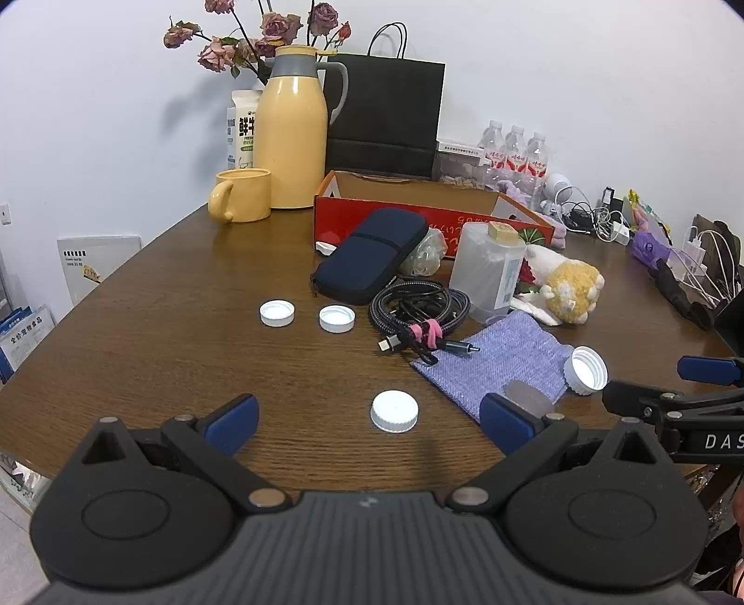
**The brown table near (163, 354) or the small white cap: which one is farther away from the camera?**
That's the brown table.

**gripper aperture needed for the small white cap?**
Maybe 30 millimetres.

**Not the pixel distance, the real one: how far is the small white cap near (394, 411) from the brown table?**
Just about 184 millimetres.

